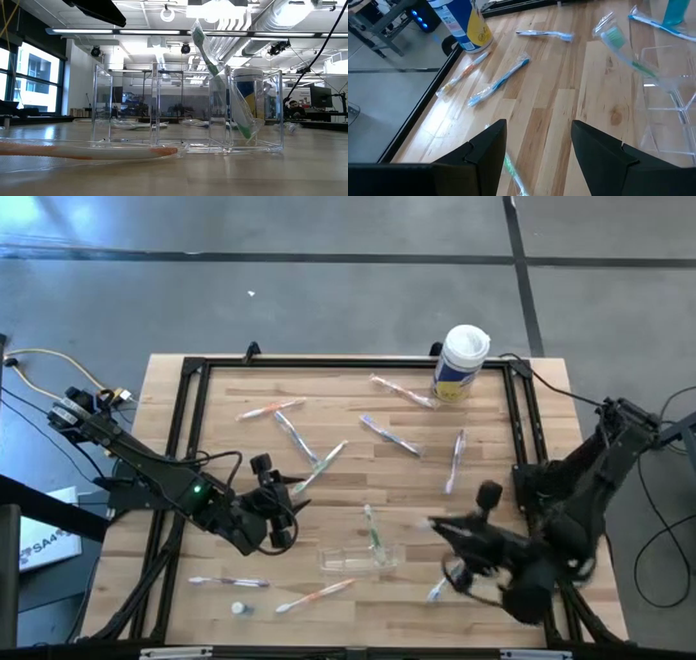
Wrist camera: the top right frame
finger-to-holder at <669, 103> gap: 27.6 cm
